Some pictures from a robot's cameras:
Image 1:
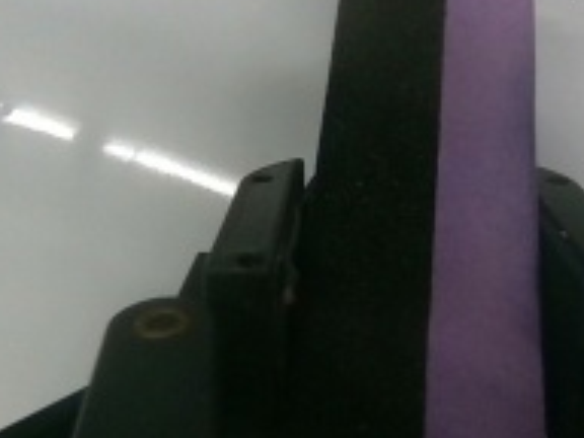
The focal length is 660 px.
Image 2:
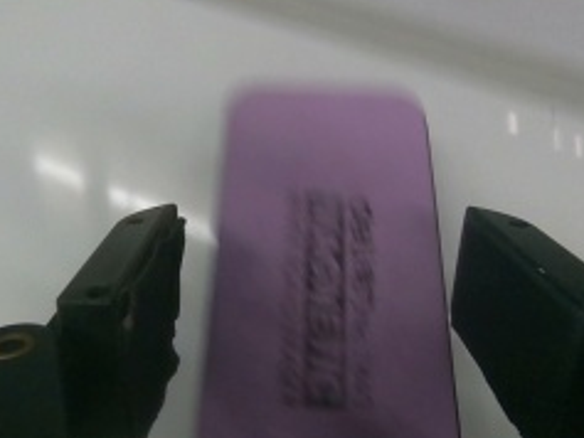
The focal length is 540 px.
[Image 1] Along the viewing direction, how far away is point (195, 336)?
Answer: 6.9 cm
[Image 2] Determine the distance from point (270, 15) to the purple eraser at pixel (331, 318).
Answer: 12.8 cm
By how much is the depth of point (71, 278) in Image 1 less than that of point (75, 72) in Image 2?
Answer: 3.7 cm
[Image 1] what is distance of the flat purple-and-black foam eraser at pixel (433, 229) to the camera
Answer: 8.2 cm
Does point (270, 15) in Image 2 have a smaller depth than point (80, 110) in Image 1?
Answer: no
